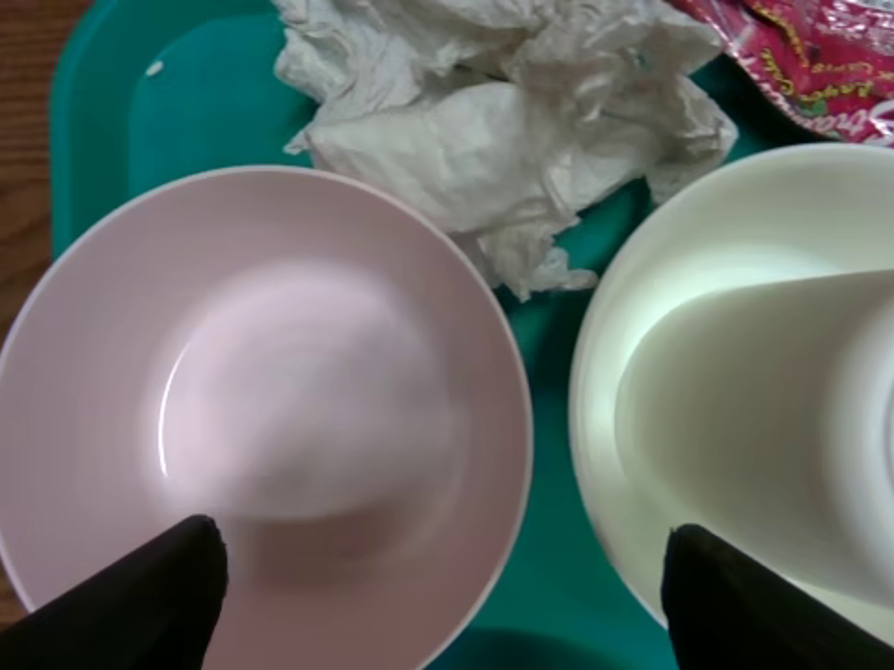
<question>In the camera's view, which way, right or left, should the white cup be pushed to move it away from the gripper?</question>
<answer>right</answer>
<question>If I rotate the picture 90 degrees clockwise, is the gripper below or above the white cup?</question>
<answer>above</answer>
